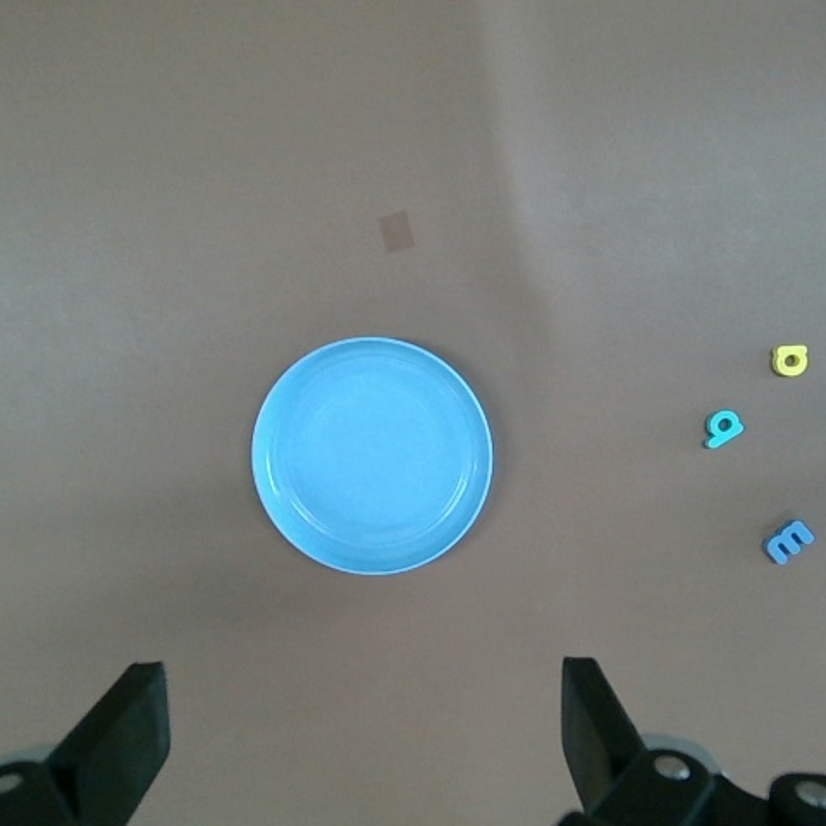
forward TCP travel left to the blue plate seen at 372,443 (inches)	15.9
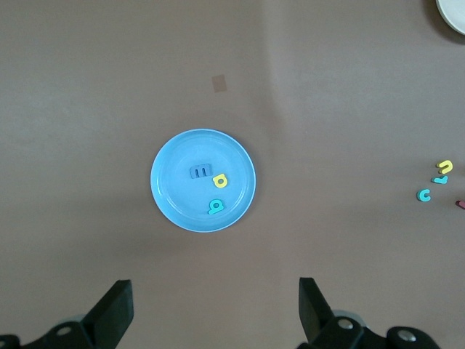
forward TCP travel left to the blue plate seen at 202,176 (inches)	15.3
